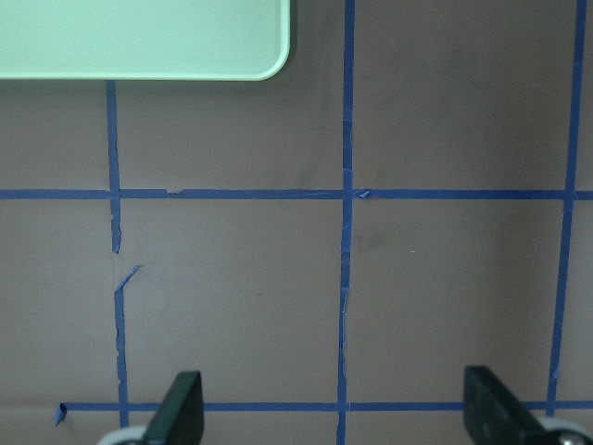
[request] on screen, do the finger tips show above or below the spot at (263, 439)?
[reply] above
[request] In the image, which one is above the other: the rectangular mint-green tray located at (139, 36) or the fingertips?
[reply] the rectangular mint-green tray located at (139, 36)
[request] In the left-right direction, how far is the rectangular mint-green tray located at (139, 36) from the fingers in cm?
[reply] left 17.1
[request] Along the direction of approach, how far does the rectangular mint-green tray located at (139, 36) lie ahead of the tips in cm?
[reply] 28.4
